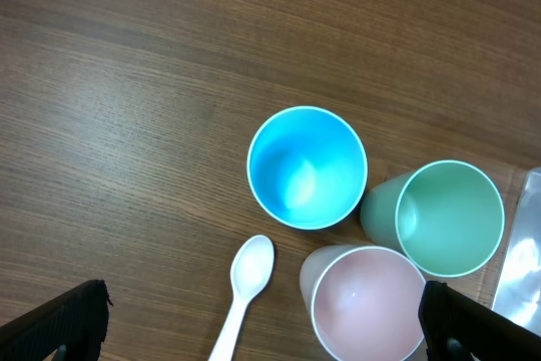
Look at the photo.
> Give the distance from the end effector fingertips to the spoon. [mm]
Approximately 177 millimetres.
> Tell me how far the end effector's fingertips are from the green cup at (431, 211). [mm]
Approximately 230 millimetres.
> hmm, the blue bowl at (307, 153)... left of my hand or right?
Right.
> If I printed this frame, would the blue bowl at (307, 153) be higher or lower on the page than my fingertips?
Higher.
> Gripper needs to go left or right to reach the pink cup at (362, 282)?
Right.
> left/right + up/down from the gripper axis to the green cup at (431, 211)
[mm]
141 millimetres right, 72 millimetres down.
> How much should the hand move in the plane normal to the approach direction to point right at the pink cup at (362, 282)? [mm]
76 millimetres right, 111 millimetres down.
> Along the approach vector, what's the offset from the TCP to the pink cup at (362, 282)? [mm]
Approximately 124 millimetres.
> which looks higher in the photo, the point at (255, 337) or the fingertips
The fingertips.
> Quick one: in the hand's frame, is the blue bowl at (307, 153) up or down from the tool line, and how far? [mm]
28 millimetres down.
